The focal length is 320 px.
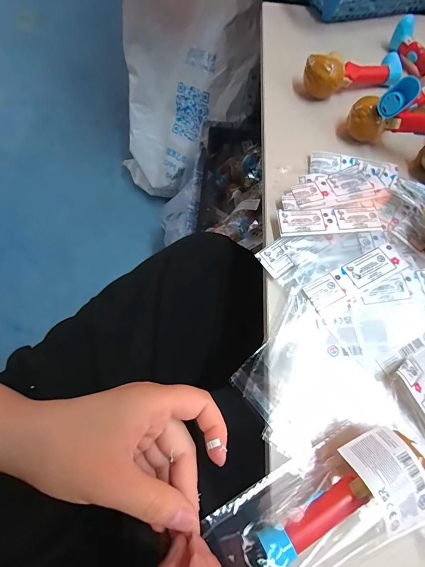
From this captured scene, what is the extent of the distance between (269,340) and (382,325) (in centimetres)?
10.0

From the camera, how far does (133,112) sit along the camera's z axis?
1012mm

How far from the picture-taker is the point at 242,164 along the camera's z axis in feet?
2.54

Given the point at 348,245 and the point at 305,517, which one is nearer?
the point at 305,517

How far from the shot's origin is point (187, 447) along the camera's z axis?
0.21 m

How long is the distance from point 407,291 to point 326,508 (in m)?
0.19

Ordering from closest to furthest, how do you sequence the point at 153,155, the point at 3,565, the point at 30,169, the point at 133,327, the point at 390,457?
the point at 390,457 → the point at 3,565 → the point at 133,327 → the point at 153,155 → the point at 30,169

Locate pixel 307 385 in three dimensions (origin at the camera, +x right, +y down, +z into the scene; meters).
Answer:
(0.078, 0.083, 0.258)

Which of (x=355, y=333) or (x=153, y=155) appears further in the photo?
(x=153, y=155)

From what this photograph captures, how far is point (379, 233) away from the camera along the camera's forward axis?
30.7 cm

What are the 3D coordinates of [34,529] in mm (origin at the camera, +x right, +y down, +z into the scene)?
(-161, 223, 286)

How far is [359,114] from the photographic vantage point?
341 mm

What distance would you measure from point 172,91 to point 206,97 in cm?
15.0

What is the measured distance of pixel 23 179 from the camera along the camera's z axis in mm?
1395

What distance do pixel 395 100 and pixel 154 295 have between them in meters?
0.34

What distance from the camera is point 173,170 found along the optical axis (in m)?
1.01

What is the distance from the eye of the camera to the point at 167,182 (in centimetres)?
105.5

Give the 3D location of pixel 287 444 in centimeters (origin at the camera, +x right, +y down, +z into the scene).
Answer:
(5.8, 12.3, 24.1)

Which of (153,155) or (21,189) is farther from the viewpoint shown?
(21,189)

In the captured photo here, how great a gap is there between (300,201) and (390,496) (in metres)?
0.25

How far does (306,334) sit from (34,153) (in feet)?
4.99

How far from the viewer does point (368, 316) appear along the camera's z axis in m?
0.28

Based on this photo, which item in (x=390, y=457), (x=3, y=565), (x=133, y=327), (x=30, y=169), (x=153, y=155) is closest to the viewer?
(x=390, y=457)
